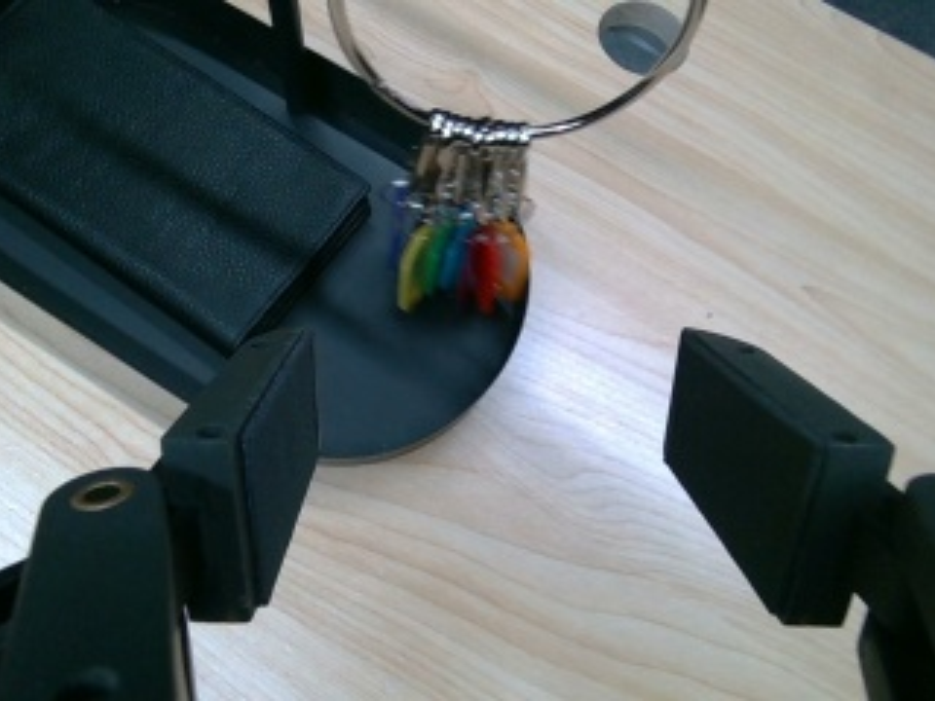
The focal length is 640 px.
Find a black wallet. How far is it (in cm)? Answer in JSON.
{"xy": [197, 197], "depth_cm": 26.9}
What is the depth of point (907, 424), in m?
0.288
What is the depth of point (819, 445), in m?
0.070
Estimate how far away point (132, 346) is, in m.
0.264
